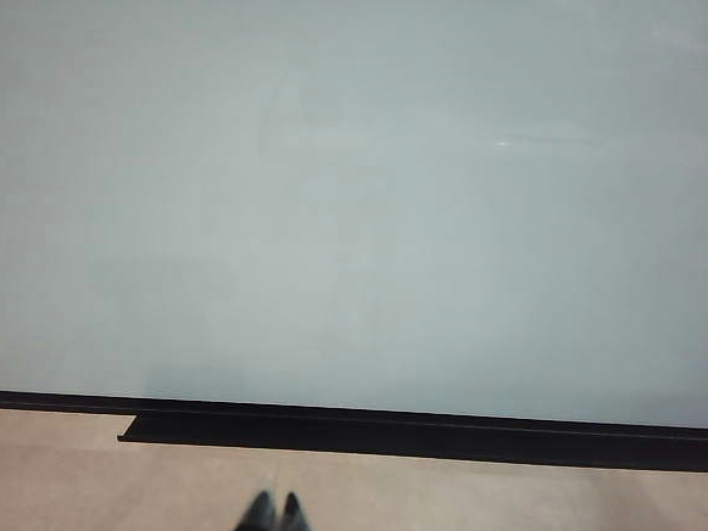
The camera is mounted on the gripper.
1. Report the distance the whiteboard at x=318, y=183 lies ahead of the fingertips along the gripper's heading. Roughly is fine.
roughly 44 cm
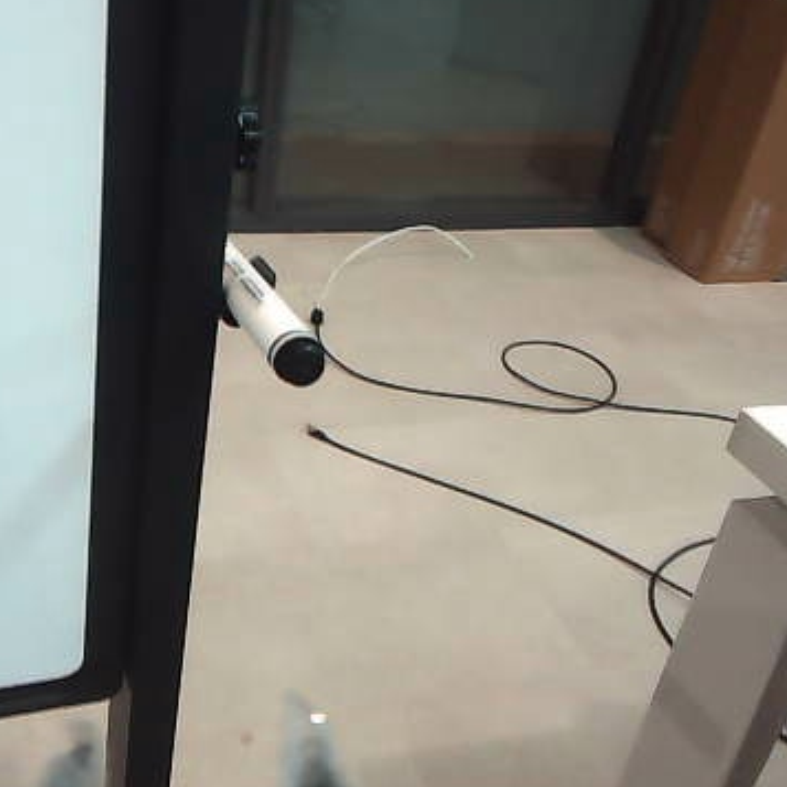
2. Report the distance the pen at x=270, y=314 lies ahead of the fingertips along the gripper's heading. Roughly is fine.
roughly 19 cm
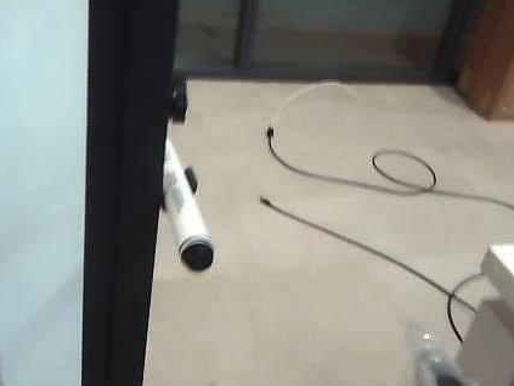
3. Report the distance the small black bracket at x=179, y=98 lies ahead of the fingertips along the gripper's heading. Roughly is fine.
roughly 18 cm
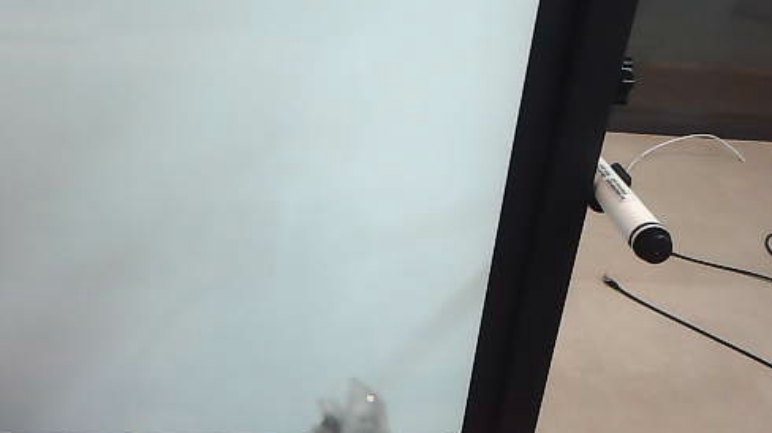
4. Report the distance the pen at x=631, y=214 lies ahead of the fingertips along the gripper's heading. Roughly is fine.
roughly 17 cm
